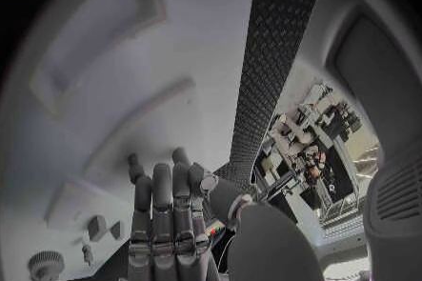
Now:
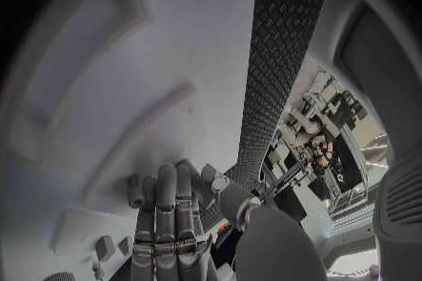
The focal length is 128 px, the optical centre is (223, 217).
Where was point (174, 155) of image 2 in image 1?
[172, 144]
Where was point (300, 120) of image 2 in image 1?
[294, 130]
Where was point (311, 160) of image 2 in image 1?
[303, 170]
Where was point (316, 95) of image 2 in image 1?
[311, 106]
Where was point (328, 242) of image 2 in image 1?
[319, 250]
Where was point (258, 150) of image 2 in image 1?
[250, 151]
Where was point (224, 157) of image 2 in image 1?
[216, 155]
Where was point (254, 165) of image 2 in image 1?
[246, 166]
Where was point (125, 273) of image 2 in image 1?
[115, 264]
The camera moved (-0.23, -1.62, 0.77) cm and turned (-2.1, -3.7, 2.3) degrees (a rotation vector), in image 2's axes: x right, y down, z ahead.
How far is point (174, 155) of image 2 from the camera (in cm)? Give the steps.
Match in image 1: (172, 144)
Lens distortion: too large to triangulate
Estimated depth ~ 10.4 cm
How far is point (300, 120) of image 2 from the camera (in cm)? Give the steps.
Match in image 1: (294, 130)
Lens distortion: too large to triangulate
Estimated depth ~ 182.2 cm
